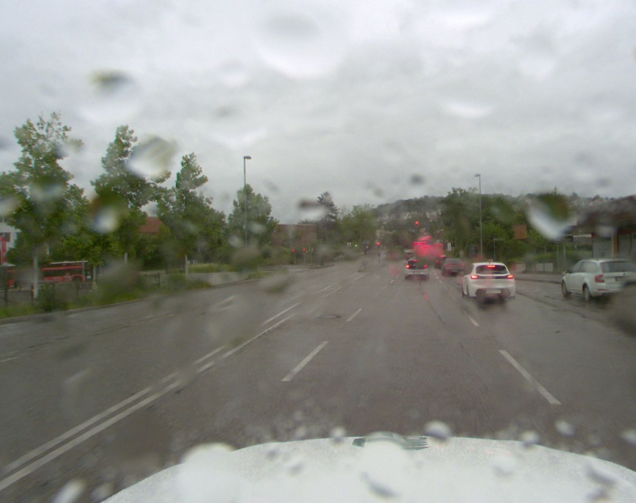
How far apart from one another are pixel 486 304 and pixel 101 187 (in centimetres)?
1685

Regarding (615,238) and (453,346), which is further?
(615,238)

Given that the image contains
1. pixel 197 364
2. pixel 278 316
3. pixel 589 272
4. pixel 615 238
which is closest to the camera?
pixel 197 364

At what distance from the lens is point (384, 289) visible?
22.2 metres

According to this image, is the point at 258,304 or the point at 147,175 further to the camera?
the point at 147,175

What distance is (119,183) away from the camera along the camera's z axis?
68.1 feet

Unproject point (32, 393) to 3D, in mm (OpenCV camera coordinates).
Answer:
(-3275, 1651, 5862)

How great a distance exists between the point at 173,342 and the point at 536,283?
20164 millimetres

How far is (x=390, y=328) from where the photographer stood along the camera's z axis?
999 centimetres

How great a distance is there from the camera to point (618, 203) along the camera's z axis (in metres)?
20.1

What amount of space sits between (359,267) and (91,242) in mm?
24001

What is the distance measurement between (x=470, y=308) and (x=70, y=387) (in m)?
10.7

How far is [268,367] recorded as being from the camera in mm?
6868

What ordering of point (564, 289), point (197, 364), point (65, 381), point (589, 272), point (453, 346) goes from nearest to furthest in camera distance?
point (65, 381), point (197, 364), point (453, 346), point (589, 272), point (564, 289)

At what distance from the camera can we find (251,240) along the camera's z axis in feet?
130

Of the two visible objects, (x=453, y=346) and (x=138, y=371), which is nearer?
(x=138, y=371)

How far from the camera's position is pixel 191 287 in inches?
988

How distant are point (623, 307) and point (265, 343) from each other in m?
10.6

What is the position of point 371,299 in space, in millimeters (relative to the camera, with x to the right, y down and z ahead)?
(2137, 1792, 17075)

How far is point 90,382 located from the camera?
6359 millimetres

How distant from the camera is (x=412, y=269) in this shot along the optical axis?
31.6 meters

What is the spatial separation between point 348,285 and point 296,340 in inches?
637

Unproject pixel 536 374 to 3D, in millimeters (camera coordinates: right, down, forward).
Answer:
(2885, 1597, 5597)
